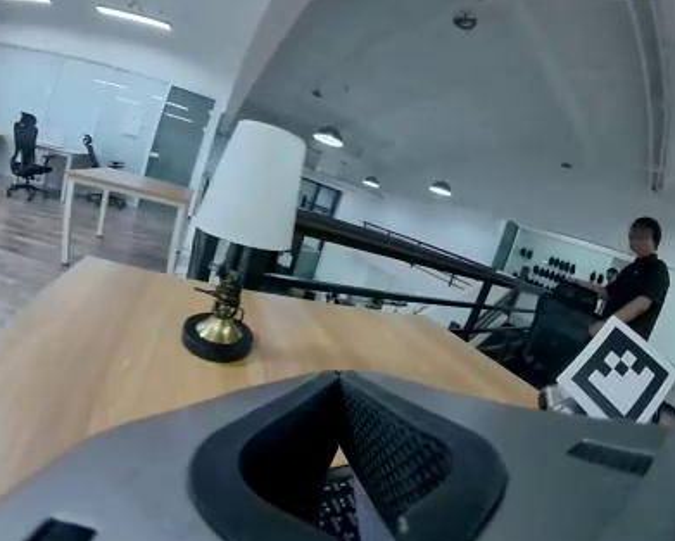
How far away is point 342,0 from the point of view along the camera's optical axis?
2000 millimetres

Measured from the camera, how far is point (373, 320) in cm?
82.6

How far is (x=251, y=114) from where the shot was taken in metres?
5.652

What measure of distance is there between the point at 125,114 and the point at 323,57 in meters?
3.428

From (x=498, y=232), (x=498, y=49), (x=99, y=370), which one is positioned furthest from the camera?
(x=498, y=232)

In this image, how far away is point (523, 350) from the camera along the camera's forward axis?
1710 millimetres

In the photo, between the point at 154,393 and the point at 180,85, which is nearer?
the point at 154,393

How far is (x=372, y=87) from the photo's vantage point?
143.57 inches

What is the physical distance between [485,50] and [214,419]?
364.7cm

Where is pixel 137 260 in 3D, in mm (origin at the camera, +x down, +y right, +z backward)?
(-69, -2053, -2287)

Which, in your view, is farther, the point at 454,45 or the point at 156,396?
the point at 454,45

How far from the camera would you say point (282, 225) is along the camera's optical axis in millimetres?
369

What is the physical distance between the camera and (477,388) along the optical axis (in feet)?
1.916

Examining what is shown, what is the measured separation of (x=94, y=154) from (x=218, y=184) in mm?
4853

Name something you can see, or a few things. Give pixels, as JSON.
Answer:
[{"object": "person", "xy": [637, 273]}]

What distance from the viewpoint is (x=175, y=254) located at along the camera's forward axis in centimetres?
193.2

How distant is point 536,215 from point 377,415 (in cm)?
627.5

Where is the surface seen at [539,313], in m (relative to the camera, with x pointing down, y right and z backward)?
(0.352, 1.513, -1.695)
